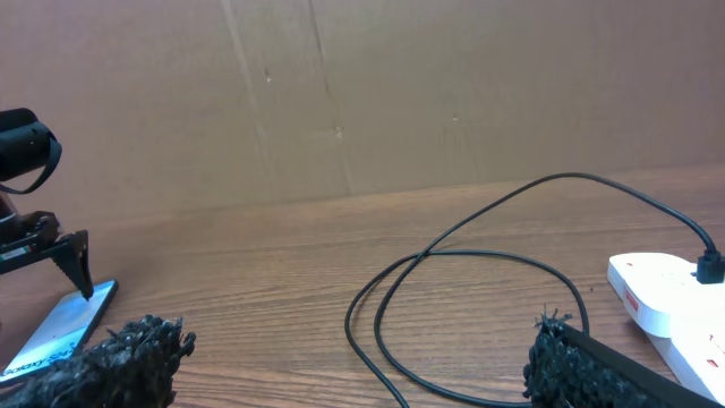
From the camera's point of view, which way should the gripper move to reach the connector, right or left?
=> right
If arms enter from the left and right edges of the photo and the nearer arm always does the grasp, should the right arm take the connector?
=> yes
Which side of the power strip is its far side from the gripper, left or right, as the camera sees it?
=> right
